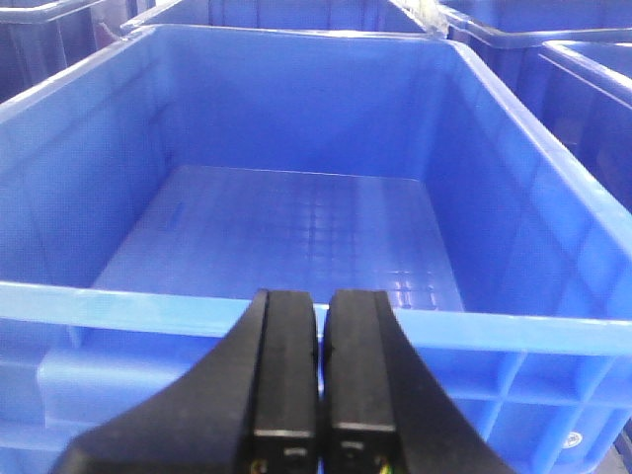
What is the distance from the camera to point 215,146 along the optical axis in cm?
55.2

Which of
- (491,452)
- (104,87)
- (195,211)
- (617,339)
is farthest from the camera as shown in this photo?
(195,211)

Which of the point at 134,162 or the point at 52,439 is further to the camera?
the point at 134,162

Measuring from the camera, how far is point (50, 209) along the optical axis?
0.317 m

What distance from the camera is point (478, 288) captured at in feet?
1.173

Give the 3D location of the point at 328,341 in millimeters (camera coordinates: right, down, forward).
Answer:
(5, 25, 97)

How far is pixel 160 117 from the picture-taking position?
19.62 inches

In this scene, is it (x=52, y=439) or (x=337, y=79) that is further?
(x=337, y=79)

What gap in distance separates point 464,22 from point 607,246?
542 millimetres

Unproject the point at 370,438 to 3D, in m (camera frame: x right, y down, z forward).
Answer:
(0.010, 0.033, 0.072)

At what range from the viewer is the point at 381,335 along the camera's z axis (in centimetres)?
9.6

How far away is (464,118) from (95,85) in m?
0.298

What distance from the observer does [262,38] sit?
19.74 inches

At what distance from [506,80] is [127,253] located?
0.499 meters

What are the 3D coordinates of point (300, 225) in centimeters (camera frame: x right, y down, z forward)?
(-0.4, 1.0, 47.4)

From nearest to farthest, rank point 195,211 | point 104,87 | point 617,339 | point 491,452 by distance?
point 491,452 < point 617,339 < point 104,87 < point 195,211

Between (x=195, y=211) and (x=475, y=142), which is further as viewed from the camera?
(x=195, y=211)

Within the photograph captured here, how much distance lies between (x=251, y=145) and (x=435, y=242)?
0.230 metres

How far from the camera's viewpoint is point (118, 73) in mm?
405

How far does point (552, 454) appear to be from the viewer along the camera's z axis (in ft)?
0.625

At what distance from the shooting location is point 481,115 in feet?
1.244

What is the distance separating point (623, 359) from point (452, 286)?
225 millimetres

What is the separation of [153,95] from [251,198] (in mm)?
139
